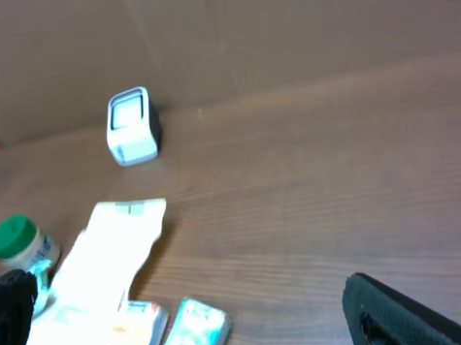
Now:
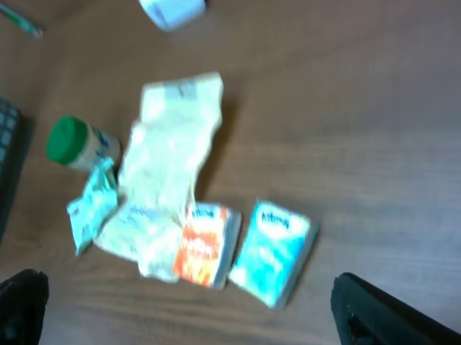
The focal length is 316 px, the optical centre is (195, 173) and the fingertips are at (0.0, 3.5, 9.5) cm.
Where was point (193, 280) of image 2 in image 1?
out of view
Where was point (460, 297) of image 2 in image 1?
out of view
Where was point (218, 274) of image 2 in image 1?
out of view
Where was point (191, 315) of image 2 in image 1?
out of view
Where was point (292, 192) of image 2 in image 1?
[212, 296]
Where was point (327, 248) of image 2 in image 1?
[238, 341]
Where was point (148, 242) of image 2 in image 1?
[75, 337]
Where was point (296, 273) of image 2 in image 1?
out of view
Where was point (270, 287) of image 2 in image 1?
out of view
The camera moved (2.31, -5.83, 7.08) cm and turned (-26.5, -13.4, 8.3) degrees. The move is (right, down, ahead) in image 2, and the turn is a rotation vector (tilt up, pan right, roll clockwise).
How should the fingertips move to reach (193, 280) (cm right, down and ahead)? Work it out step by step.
In image 1: out of view, so can't triangulate
Depth ≈ 29.7 cm
Right of the camera = (x - centre x) * depth / focal length = (193 - 195) * 29.7 / 316 = -0.2 cm
Down from the camera = (y - centre y) * depth / focal length = (280 - 173) * 29.7 / 316 = 10.1 cm
Offset = (right, down, depth) - fingertips = (-0.2, 10.1, 29.7) - (0.0, 3.5, 9.5) = (-0.2, 6.6, 20.2) cm
Between the fingers? no
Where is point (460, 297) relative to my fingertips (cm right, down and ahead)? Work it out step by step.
In image 1: out of view, so can't triangulate
Depth ≈ 20.1 cm
Right of the camera ≈ 17.1 cm
Down from the camera ≈ 8.0 cm
Offset = (right, down, depth) - fingertips = (17.1, 8.0, 20.1) - (0.0, 3.5, 9.5) = (17.1, 4.5, 10.6) cm
Between the fingers? no
